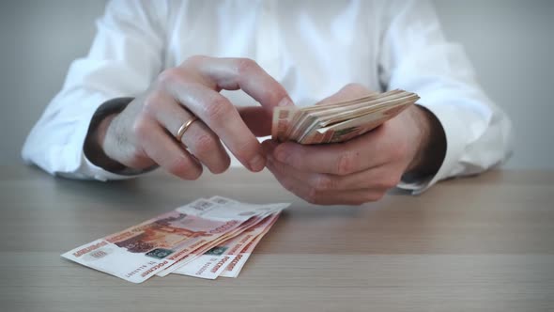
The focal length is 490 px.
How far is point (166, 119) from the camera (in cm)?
37.2
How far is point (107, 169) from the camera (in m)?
0.477
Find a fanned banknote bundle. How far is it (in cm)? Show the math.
Position in the image: (183, 241)
Endpoints: (63, 257), (288, 204)
Size in pixels = √((288 − 63)² + (257 − 204)²) = 231 px
Real size ≈ 15.8 cm
Depth = focal length × real size ÷ size in pixels = 490 × 15.8 ÷ 231 = 33.5 cm
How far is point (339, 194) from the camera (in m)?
0.398
